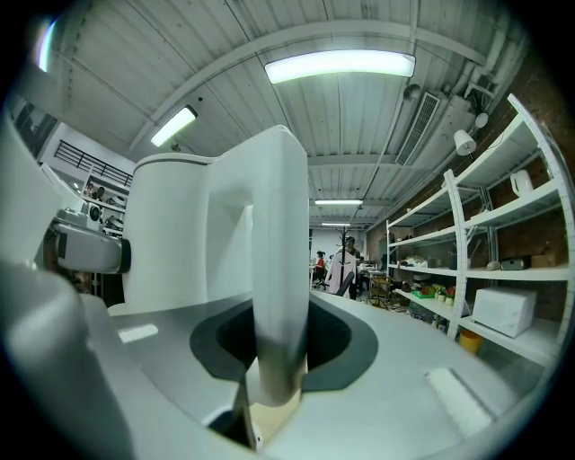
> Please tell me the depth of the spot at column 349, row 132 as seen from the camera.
Approximately 66.6 in
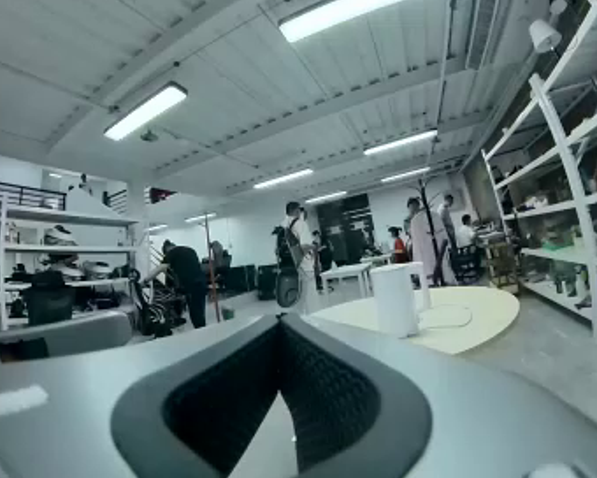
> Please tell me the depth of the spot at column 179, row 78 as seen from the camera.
Approximately 85.3 in
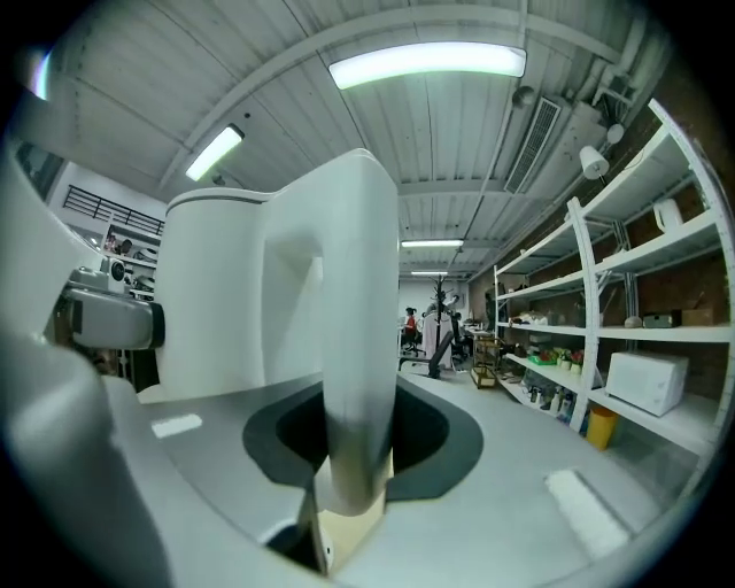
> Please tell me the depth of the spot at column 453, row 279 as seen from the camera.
Approximately 180.8 in
